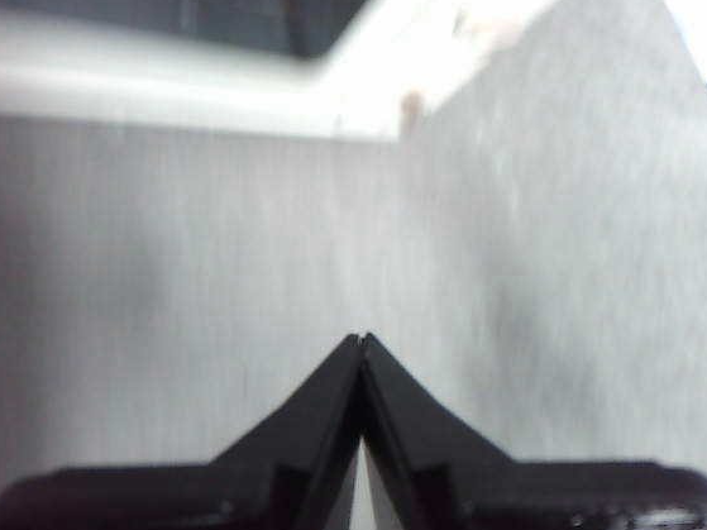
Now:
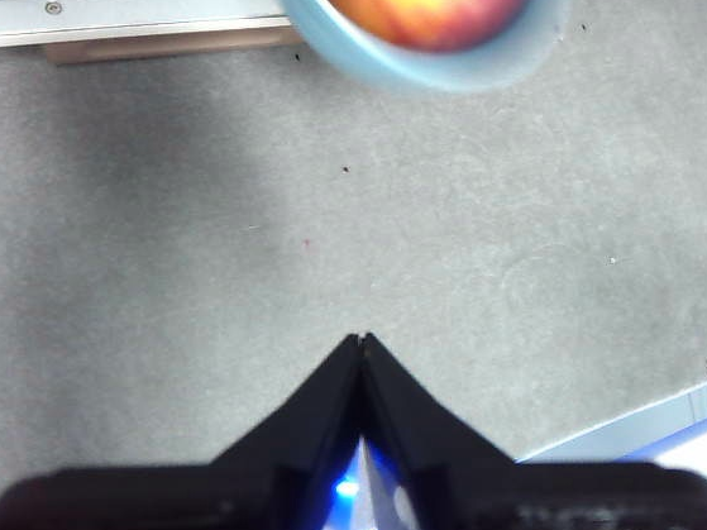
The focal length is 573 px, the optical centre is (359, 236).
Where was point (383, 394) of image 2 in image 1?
on the gripper
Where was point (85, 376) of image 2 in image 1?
out of view
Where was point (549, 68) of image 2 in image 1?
[468, 379]
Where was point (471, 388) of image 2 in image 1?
out of view
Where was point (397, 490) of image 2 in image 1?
on the gripper
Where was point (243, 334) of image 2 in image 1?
out of view
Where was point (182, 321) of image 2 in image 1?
out of view
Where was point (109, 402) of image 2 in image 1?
out of view
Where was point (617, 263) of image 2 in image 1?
out of view
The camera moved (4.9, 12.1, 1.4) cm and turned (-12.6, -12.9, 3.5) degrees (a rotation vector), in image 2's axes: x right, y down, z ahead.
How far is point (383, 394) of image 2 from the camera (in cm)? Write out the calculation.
Match in image 1: it moves with the camera, so can't triangulate
Depth by eye: about 9.9 cm
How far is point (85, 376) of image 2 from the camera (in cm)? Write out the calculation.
Match in image 1: out of view, so can't triangulate
Depth by eye: about 26.6 cm
